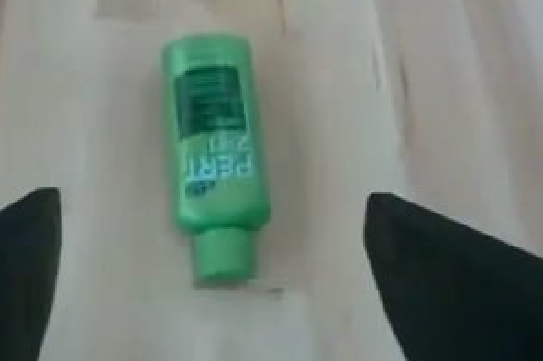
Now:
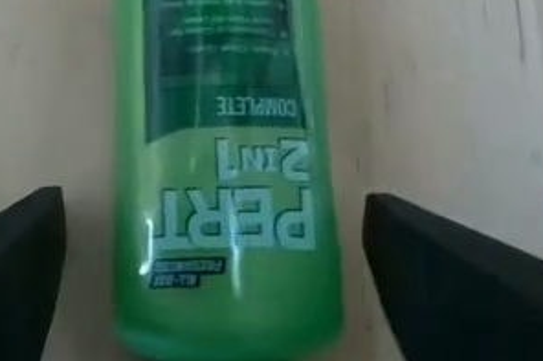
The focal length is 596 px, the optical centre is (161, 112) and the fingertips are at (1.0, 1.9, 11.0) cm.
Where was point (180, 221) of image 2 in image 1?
[195, 169]
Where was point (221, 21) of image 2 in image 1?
[207, 89]
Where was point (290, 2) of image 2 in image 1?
[239, 77]
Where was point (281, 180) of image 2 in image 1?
[235, 151]
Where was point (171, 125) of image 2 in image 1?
[190, 132]
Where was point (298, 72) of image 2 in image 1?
[243, 106]
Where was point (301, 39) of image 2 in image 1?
[244, 92]
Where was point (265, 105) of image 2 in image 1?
[226, 121]
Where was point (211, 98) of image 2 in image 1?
[204, 120]
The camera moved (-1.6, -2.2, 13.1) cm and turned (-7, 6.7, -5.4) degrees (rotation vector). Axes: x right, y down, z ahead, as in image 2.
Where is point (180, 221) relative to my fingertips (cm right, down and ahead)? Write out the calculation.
In image 1: (195, 169)
Lens distortion: small
Without the rotation = (195, 169) rotated by (7, -6.7, 5.4) degrees = (123, 96)
Shift in y = 96 - 221 = -125 px
Pixels from centre = 96 - 112 = -16 px
Depth = (focal length × move down - pixels from centre × move ahead) / shift = (596 × (-2.2) - (-16) × 13.1) / (-125) = (-1311.2 - (-209.6)) / (-125) = -1101.6 / (-125) = 8.8 cm
Right of the camera = (x - centre x) × depth / focal length = (180 - 161) × 8.8 / 596 = 0.3 cm
Down from the camera = (y - centre y) × depth / focal length = (221 - 112) × 8.8 / 596 = 1.6 cm
From the fingertips = (right, down, depth) - fingertips = (0.3, 1.6, 8.8) - (1.0, 1.9, 11.0) = (-0.7, -0.3, -2.2) cm
Between the fingers? maybe
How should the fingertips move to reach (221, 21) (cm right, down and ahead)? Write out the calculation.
In image 1: (207, 89)
Lens distortion: small
Without the rotation = (207, 89) rotated by (7, -6.7, 5.4) degrees = (143, 17)
Shift in x = 143 - 221 = -78 px
Pixels from centre = 143 - 161 = -18 px
Depth = (focal length × move right - pixels from centre × move ahead) / shift = (596 × (-1.6) - (-18) × 13.1) / (-78) = (-953.6 - (-235.8)) / (-78) = -717.8 / (-78) = 9.2 cm
Right of the camera = (x - centre x) × depth / focal length = (221 - 161) × 9.2 / 596 = 0.9 cm
Down from the camera = (y - centre y) × depth / focal length = (21 - 112) × 9.2 / 596 = -1.4 cm
From the fingertips = (right, down, depth) - fingertips = (0.9, -1.4, 9.2) - (1.0, 1.9, 11.0) = (-0.1, -3.3, -1.8) cm
Between the fingers? no
